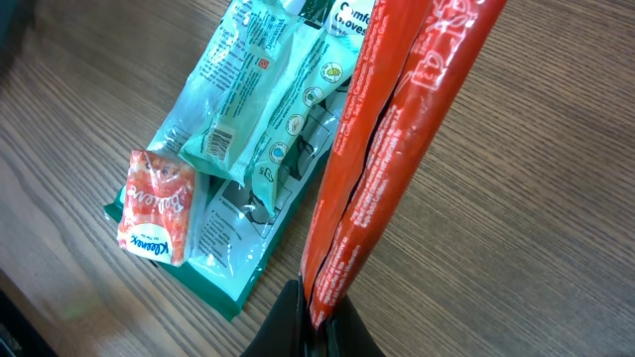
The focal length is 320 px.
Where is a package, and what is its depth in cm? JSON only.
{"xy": [166, 187], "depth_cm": 22.0}
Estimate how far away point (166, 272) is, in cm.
27.0
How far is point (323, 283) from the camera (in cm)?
7.3
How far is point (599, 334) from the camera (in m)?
0.17
